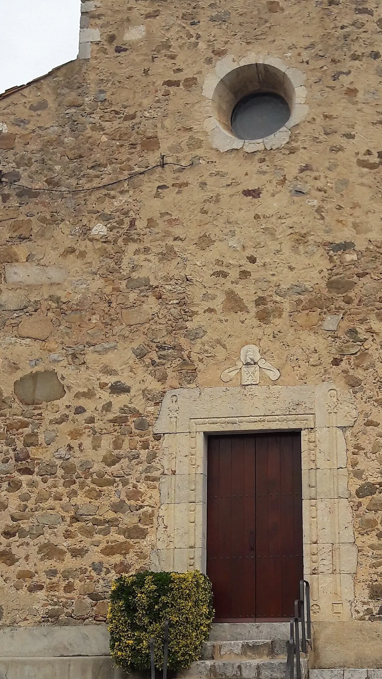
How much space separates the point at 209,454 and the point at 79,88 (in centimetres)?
406

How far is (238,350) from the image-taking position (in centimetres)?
976

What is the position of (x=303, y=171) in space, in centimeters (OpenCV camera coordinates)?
(108, -161, 1003)

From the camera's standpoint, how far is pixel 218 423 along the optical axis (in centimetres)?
964

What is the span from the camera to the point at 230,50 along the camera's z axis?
10.6 m

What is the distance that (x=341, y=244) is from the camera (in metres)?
9.75

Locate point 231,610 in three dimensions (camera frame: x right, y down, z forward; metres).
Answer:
(0.36, 2.42, 9.43)

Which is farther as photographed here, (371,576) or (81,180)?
(81,180)

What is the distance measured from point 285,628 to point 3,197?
5.09 meters

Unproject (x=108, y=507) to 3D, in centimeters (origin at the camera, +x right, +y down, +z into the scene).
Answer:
(-75, 154, 971)

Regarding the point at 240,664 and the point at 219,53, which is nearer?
the point at 240,664

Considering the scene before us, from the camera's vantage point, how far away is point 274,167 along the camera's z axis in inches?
399

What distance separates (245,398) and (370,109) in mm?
3040

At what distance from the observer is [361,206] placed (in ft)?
32.2

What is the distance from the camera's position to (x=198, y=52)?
10700 millimetres

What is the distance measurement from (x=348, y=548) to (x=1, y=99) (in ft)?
19.2

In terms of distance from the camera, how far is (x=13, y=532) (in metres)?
9.86

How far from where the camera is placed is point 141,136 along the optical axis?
10.6m

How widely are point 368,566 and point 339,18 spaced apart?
5331 mm

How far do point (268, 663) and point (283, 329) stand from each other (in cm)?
299
